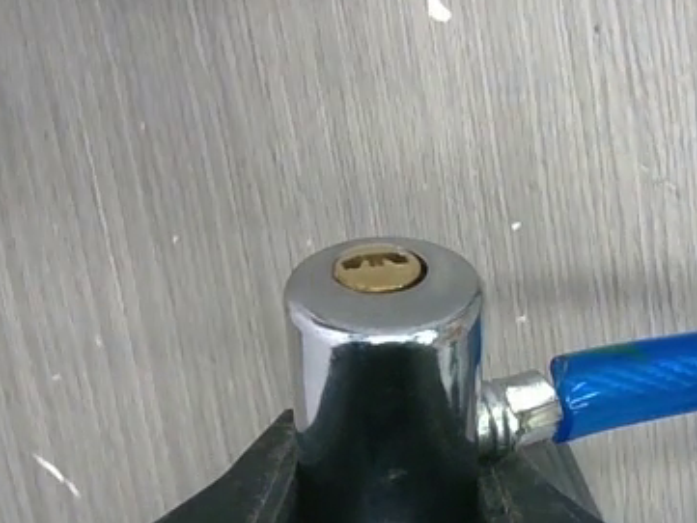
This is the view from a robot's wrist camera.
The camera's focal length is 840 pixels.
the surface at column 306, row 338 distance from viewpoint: 9.8 cm
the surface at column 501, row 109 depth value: 30.5 cm
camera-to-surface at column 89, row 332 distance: 34.3 cm
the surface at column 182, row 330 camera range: 33.6 cm
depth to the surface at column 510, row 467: 10.9 cm
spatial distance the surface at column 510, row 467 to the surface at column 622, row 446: 21.9 cm
